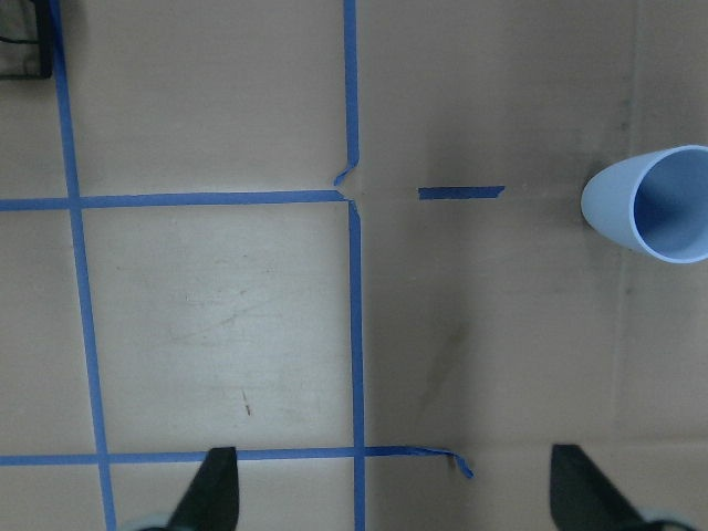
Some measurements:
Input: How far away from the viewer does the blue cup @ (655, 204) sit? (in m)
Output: 0.427m or so.
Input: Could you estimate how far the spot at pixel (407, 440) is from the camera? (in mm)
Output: Its depth is about 484mm.
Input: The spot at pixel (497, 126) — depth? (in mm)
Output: I'd estimate 435mm.
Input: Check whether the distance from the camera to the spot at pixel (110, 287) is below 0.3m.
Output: No.
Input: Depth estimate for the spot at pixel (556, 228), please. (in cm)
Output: 45.1cm.
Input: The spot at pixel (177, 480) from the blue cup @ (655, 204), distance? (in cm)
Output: 49.7cm
